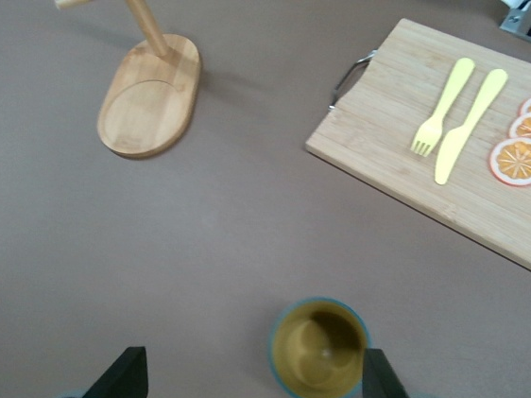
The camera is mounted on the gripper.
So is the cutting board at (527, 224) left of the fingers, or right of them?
right
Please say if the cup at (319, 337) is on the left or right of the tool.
right
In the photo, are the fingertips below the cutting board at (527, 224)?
yes
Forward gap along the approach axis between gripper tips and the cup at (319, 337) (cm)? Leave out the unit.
15.2
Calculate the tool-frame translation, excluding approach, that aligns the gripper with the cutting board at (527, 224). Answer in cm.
right: 27.1 and up: 5.0
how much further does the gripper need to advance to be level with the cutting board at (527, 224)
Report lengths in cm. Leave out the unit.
22.1
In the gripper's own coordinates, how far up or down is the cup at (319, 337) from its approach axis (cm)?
down: 4.5
